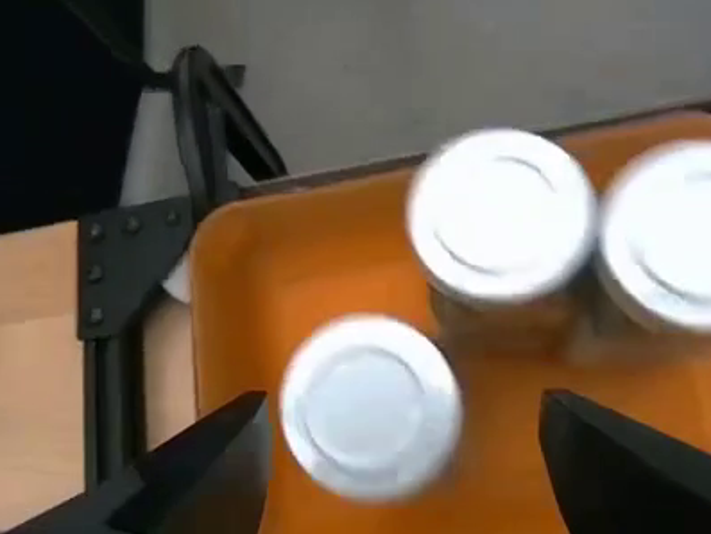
- Is the white lid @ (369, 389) narrower than a width of 4 in? Answer yes or no.
- yes
- Against the orange tray @ (301, 260), is the white lid down or up in the picture?
- down
- is the white lid farther from the camera than the orange tray @ (301, 260) or closer? one word please
- closer
